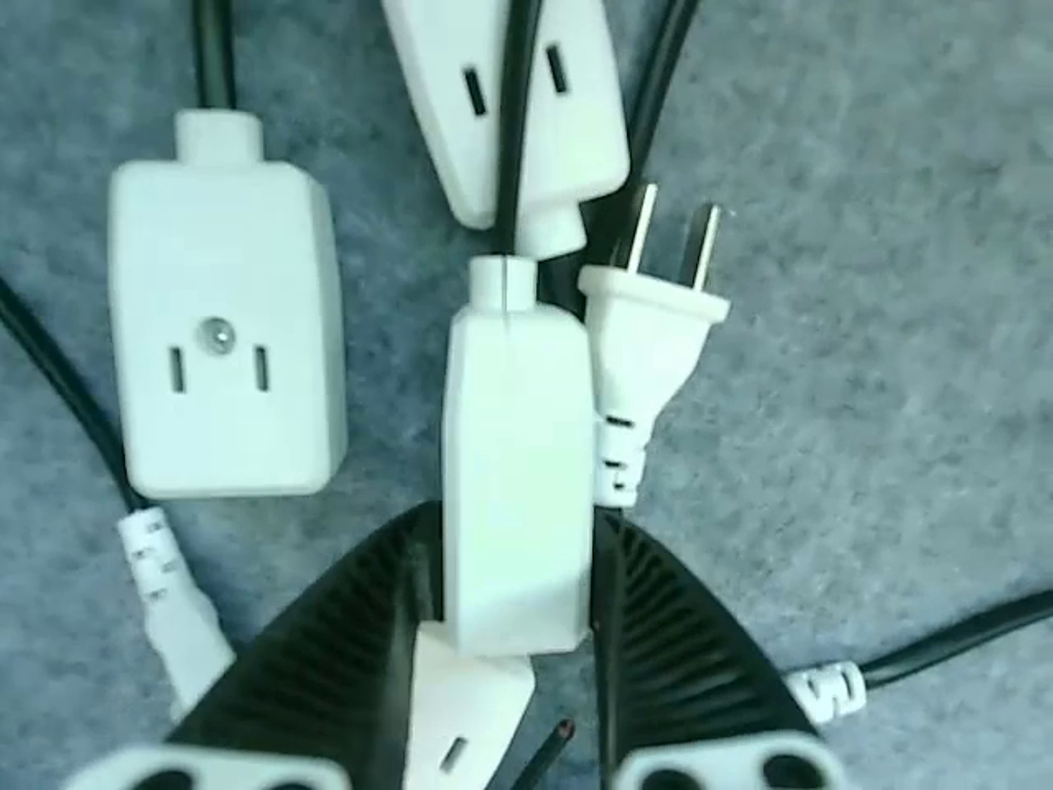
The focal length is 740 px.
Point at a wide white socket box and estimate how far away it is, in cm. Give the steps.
Location: (224, 356)
Edge pixels: (217, 111), (234, 496)
Apparent span = sqrt((234 - 217)**2 + (496 - 111)**2) = 385 px
Real span ~ 5.9 cm
Depth = focal length * real span / apparent span = 740 * 5.9 / 385 = 11.3 cm
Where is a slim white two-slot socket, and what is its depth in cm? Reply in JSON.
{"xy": [576, 99], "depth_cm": 11.3}
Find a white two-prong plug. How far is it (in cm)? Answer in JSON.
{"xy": [650, 339], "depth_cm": 12.3}
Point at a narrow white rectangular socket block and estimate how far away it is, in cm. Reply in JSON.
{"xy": [514, 445], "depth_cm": 11.5}
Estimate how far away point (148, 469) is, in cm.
11.5
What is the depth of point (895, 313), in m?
0.139
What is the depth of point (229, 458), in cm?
11.6
